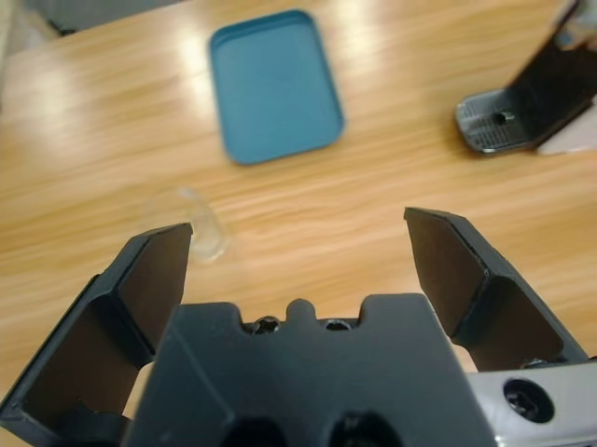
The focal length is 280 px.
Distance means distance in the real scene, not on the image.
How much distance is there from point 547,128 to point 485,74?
0.436 feet

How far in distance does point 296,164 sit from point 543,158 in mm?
324

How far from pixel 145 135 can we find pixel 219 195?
6.03 inches

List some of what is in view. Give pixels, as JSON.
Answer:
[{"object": "clear cup", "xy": [203, 224]}]

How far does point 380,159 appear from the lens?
37.3 cm

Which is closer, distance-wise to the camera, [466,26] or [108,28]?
[466,26]

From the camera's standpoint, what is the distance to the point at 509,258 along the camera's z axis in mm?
333

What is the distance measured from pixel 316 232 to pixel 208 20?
0.396m

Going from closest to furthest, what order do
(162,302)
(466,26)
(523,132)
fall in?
(162,302), (523,132), (466,26)

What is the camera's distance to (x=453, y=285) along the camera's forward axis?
0.300 feet

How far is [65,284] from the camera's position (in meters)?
0.368

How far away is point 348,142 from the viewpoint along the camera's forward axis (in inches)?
15.06

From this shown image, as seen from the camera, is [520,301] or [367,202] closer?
[520,301]

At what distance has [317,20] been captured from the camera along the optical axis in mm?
430

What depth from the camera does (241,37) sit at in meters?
0.432

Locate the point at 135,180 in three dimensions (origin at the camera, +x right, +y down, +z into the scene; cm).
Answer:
(-24.0, -8.8, 39.5)

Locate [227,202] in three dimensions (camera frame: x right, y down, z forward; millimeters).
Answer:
(-105, -53, 377)

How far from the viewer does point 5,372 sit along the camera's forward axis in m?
0.348
